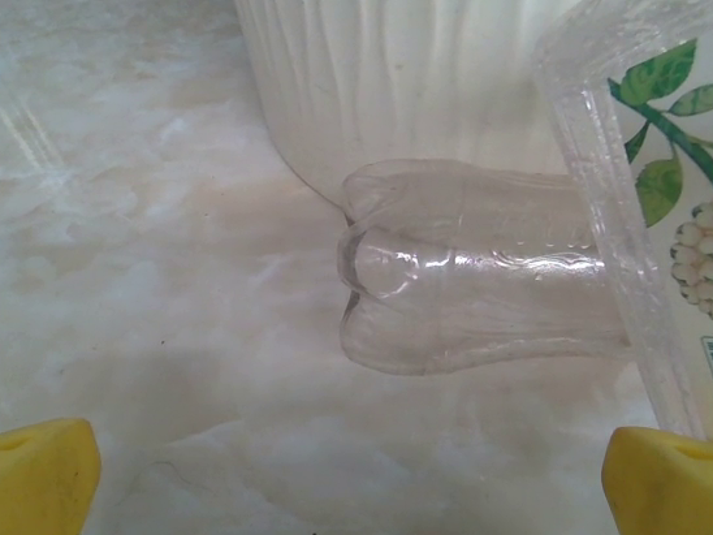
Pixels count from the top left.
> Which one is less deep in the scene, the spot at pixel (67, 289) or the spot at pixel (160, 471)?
the spot at pixel (160, 471)
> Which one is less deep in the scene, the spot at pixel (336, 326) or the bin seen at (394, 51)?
the bin seen at (394, 51)
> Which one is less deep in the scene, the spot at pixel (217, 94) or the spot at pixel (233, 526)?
the spot at pixel (233, 526)
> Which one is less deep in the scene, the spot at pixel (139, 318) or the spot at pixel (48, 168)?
the spot at pixel (139, 318)
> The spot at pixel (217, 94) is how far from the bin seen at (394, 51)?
approx. 6.4 inches
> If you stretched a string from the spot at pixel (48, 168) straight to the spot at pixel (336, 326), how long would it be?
approx. 6.3 inches
